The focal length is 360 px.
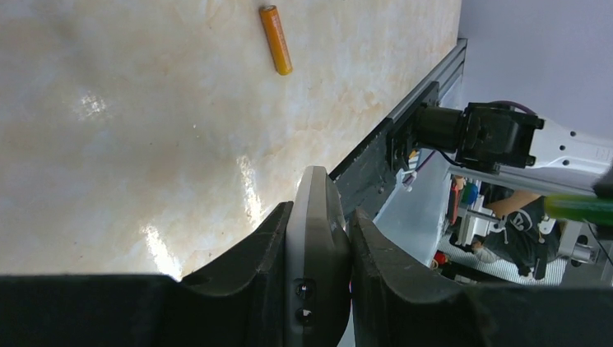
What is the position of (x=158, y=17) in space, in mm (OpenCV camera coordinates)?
(-67, -70, 160)

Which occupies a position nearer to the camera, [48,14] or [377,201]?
[48,14]

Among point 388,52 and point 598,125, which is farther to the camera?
point 598,125

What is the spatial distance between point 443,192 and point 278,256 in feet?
2.852

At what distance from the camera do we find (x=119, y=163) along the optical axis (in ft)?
0.535

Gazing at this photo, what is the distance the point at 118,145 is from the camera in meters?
0.160

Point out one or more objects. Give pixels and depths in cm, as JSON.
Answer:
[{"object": "remote control", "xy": [316, 251], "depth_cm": 10.5}, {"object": "orange battery", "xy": [276, 39], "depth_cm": 21.9}]

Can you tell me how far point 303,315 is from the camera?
10.5 cm

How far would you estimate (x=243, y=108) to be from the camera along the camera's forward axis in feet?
0.724

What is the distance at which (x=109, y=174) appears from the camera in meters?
0.160

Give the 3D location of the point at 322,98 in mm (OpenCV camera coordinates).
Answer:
(13, -63, 296)

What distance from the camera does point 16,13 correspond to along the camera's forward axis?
120 mm

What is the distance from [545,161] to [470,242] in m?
1.158

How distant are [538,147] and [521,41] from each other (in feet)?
1.127

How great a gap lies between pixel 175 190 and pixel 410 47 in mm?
365

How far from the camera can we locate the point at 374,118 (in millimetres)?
405

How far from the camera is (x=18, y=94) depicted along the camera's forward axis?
126 mm

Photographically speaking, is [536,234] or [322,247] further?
[536,234]
